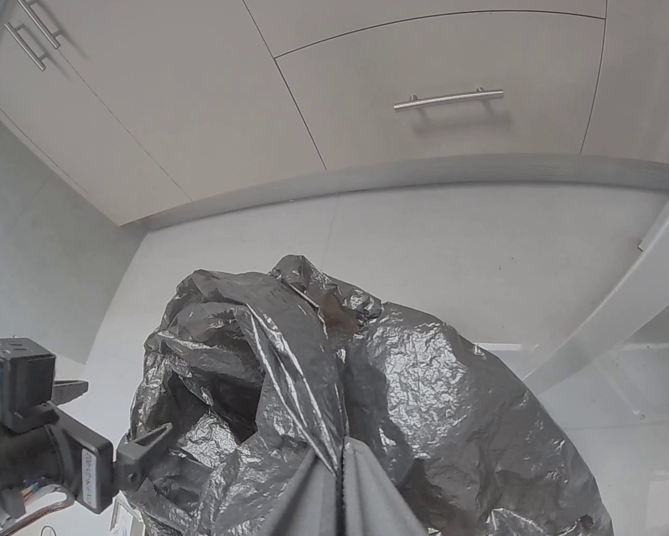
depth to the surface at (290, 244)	610 millimeters
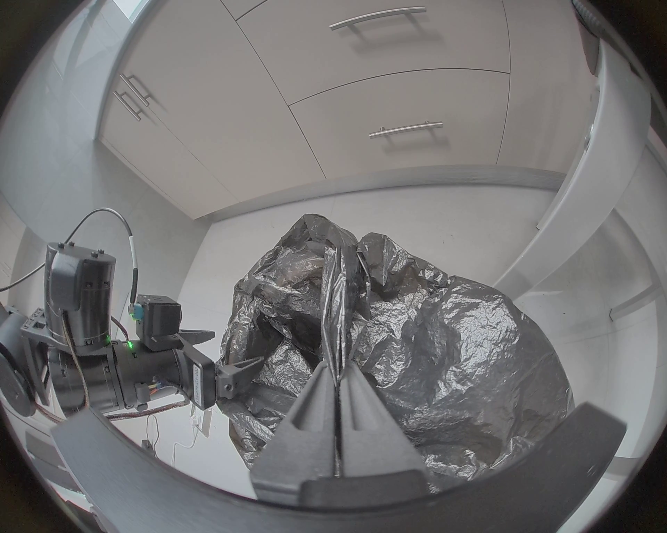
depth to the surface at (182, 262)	755 millimeters
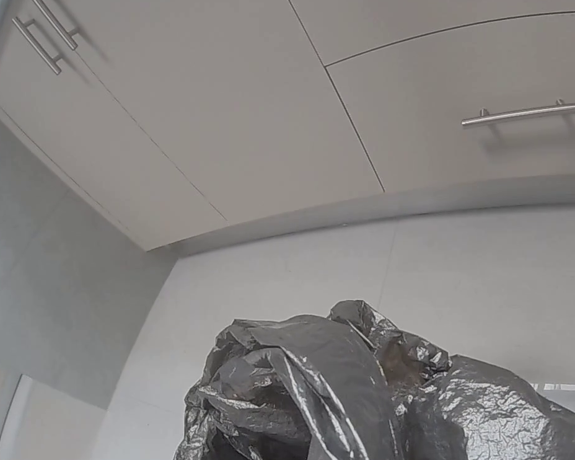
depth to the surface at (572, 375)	261 millimeters
